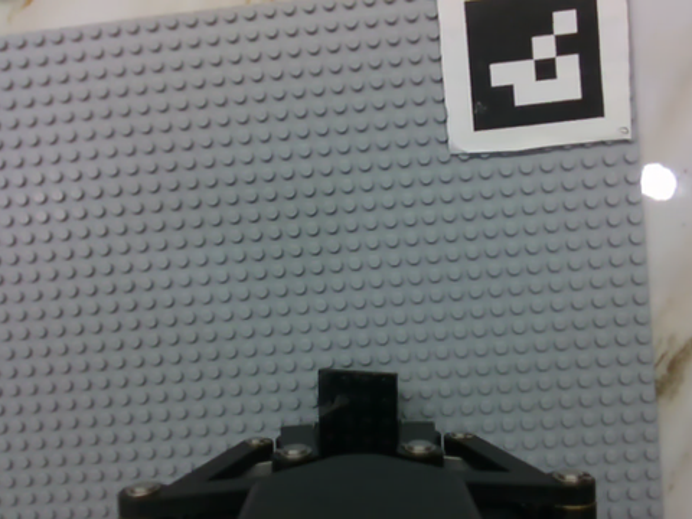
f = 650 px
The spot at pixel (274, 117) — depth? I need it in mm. The spot at pixel (274, 117) sits about 263 mm away.
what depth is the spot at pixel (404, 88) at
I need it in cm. Around 25.8 cm.
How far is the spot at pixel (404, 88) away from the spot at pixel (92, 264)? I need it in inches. roughly 5.8 in
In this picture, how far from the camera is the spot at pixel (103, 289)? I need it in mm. 274 mm or so.
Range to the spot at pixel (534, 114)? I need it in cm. It's about 25.2 cm away.
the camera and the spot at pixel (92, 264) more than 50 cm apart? no
